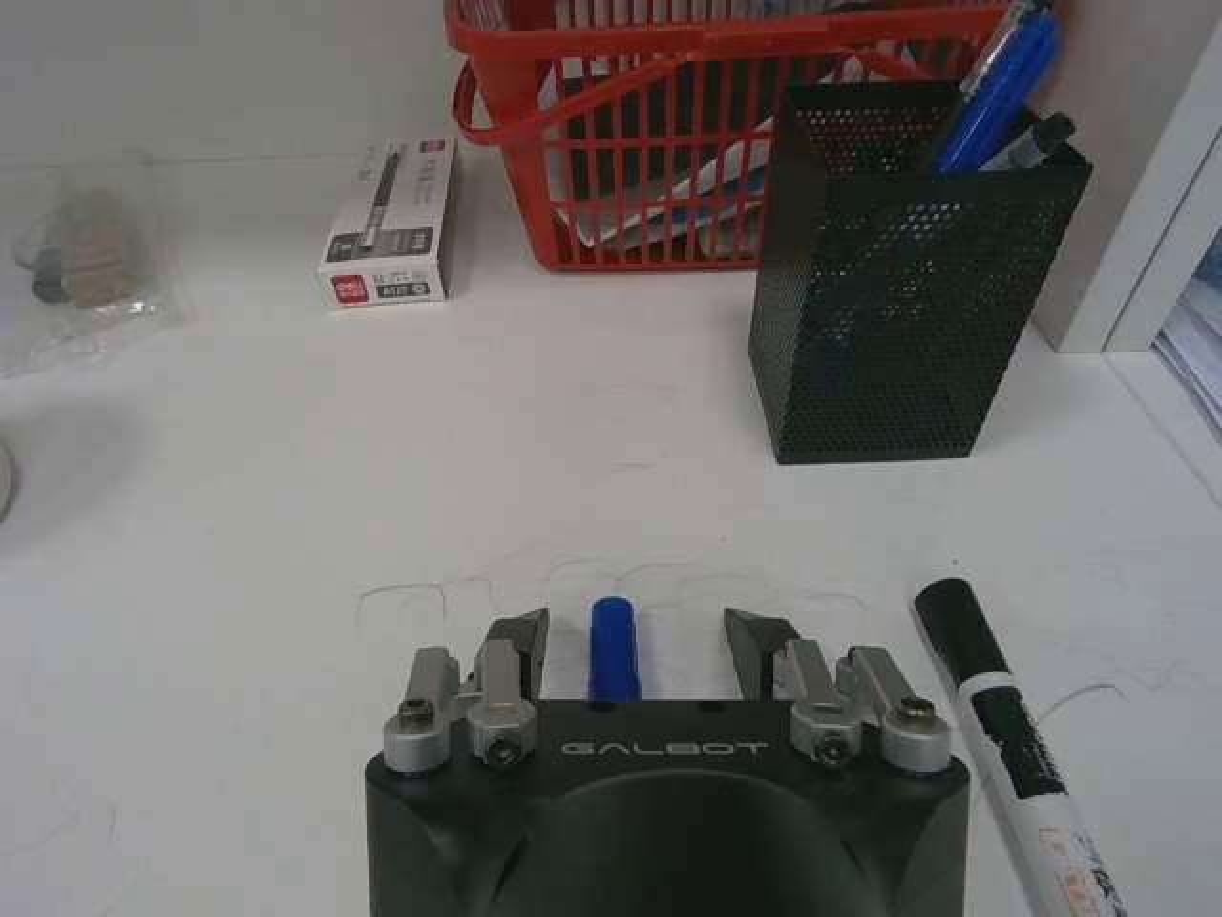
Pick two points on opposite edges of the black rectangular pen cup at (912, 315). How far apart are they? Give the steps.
True span ≈ 12.8 cm
Opposite edges: (895, 459), (941, 84)
Apparent span = √((941 − 895)² + (459 − 84)²) = 378 px
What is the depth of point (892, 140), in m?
0.260
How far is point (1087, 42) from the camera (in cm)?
28.7
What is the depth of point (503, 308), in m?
0.357
